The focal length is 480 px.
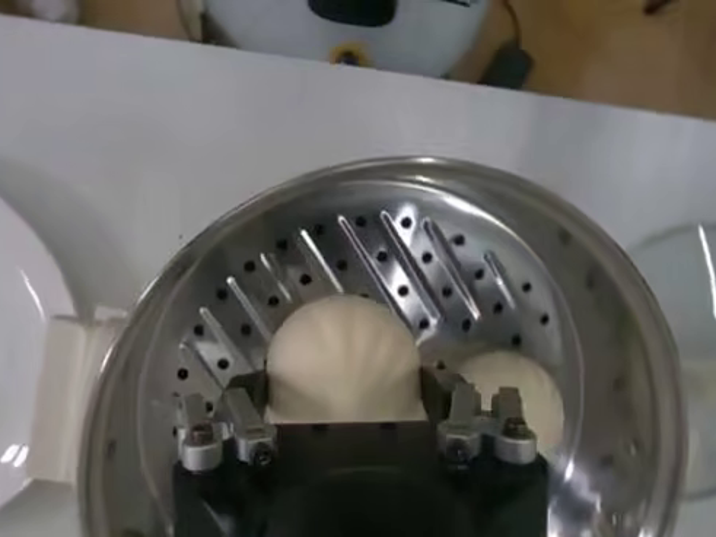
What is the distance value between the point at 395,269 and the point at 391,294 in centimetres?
1.5

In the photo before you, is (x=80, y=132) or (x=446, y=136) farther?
(x=446, y=136)

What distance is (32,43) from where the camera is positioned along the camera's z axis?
0.371 metres

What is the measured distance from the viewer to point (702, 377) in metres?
0.448

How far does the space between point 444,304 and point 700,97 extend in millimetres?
1492

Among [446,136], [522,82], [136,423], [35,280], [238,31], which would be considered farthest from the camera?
[522,82]

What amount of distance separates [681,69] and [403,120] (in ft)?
4.358

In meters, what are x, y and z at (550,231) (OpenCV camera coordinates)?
(0.105, -0.020, 0.269)

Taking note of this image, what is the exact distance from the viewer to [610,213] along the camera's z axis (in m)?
0.478

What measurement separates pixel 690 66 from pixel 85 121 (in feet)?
5.139

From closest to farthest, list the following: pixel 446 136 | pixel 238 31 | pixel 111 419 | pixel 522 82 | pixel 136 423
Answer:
pixel 111 419 → pixel 136 423 → pixel 446 136 → pixel 238 31 → pixel 522 82

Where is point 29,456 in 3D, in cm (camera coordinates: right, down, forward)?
(-15.8, 9.0, 22.3)

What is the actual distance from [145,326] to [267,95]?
0.251 m

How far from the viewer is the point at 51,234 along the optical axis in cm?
38.8

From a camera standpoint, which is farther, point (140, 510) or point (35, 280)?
point (35, 280)

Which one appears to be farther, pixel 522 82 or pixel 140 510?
pixel 522 82

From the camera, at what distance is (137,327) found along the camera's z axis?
221 millimetres

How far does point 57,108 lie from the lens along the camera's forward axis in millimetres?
379

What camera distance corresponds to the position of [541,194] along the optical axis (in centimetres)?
22.7

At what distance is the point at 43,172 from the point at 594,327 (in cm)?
42.4

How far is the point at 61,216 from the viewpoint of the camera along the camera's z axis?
38.8 centimetres

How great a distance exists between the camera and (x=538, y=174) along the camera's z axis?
0.461 m

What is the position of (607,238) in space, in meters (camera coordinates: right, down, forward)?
(0.117, -0.014, 0.233)
